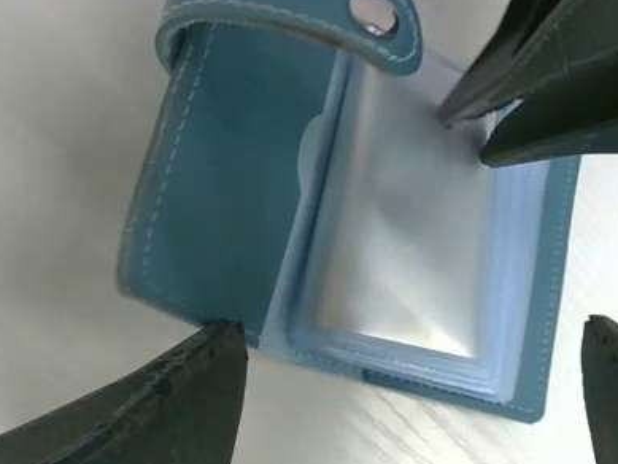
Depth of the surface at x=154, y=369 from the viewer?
11.6cm
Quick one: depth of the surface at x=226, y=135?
14.3cm
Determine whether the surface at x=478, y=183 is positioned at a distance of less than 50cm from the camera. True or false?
true
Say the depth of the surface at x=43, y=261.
17.7cm
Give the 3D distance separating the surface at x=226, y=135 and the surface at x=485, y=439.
12.3cm
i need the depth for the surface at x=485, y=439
20.2cm
